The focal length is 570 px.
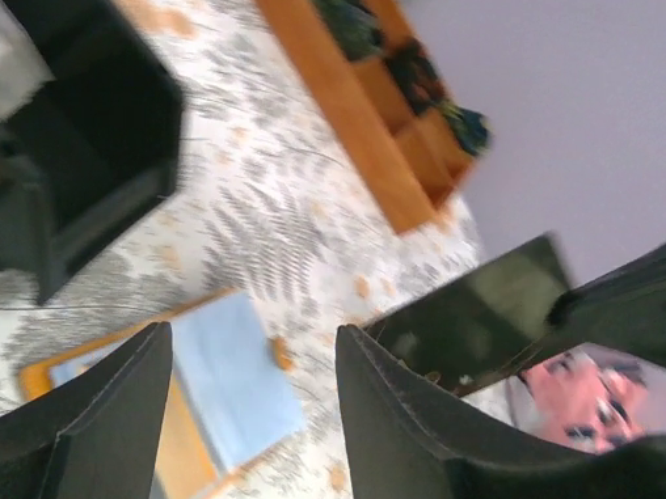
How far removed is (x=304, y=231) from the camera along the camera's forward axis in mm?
473

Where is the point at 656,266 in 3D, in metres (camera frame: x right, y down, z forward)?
(0.118, 0.006, 0.224)

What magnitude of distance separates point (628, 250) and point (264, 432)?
58.3 centimetres

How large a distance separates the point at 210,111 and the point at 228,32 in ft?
0.36

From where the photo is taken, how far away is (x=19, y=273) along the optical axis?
0.863 ft

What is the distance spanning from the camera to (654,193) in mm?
721

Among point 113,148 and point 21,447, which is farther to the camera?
point 113,148

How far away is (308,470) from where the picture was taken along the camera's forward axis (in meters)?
0.37

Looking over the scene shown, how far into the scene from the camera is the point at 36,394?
0.24 meters

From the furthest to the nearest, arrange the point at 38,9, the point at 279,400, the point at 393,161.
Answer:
the point at 393,161
the point at 279,400
the point at 38,9

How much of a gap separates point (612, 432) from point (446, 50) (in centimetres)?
54.0

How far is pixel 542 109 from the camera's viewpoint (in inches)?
30.60

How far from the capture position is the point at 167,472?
27.6cm

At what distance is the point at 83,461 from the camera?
0.232ft

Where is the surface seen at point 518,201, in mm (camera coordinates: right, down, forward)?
(247, -65, 802)

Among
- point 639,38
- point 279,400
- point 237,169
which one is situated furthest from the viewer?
point 639,38

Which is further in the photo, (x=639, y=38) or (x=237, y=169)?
(x=639, y=38)

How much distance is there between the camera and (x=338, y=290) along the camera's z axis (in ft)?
1.58

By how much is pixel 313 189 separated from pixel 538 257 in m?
0.31

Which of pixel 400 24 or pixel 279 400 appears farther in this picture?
pixel 400 24

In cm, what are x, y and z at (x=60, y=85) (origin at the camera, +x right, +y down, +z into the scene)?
(-15.8, -9.5, 31.0)

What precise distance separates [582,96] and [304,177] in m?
0.44

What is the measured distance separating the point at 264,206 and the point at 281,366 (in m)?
0.14
